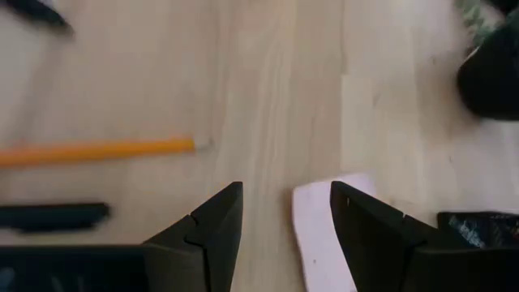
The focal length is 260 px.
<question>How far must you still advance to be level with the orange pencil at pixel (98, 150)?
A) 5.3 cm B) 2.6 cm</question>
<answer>B</answer>
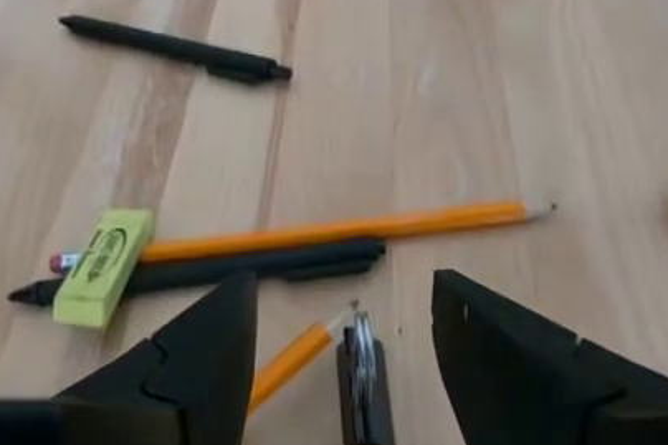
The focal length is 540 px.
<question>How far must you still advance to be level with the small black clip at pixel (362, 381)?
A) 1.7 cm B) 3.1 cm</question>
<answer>B</answer>
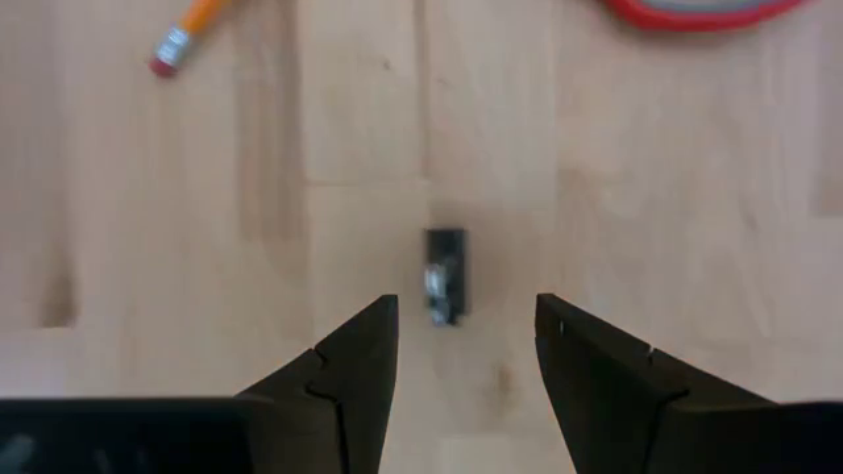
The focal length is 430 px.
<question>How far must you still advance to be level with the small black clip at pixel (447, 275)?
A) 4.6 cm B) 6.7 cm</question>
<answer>A</answer>
